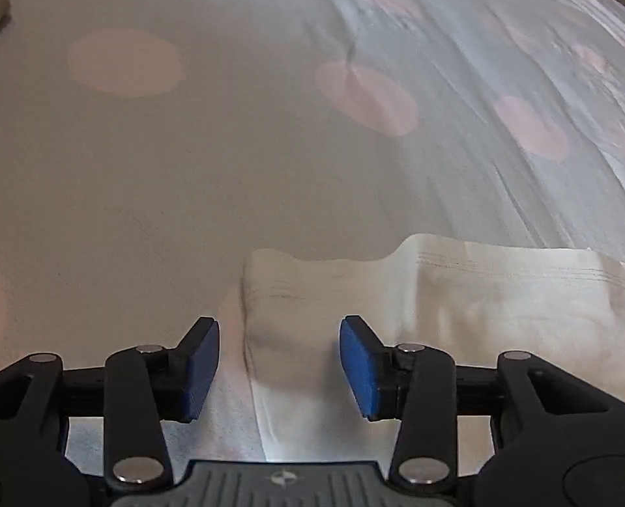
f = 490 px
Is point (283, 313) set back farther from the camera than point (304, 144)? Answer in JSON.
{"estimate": false}
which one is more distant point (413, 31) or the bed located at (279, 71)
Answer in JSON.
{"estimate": "point (413, 31)"}
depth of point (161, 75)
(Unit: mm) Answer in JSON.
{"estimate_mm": 249}
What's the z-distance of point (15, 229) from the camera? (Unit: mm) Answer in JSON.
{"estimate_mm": 172}
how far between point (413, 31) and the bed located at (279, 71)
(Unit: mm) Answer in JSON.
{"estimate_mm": 167}
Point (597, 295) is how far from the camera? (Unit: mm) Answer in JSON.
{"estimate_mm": 232}
